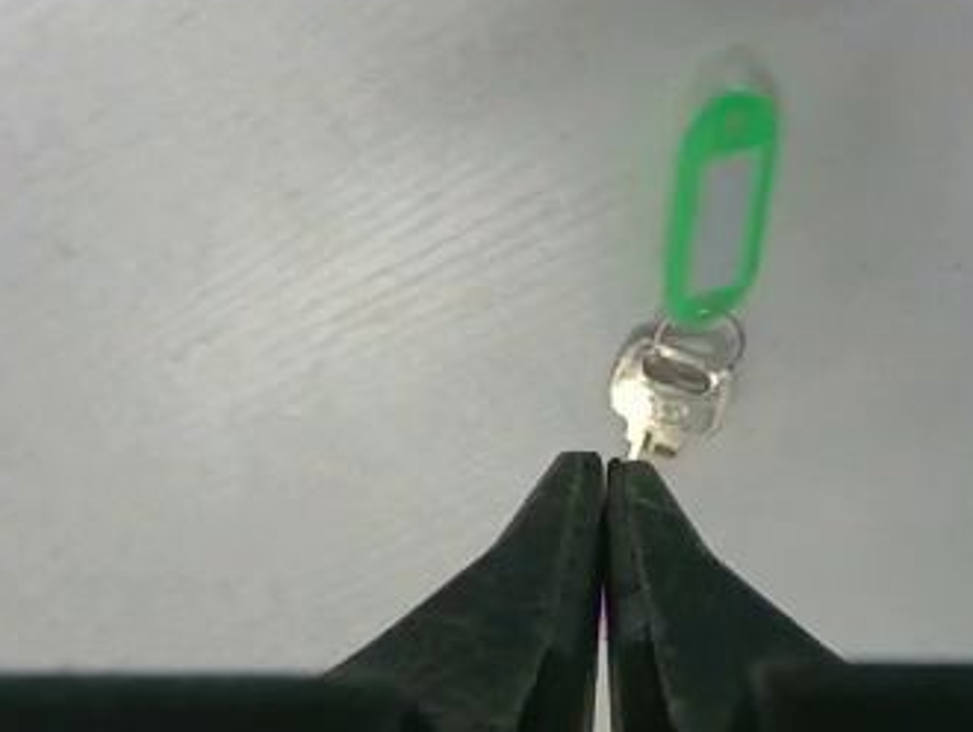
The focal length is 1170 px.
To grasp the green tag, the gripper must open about 19 mm.
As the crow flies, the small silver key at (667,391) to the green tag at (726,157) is 52 mm.
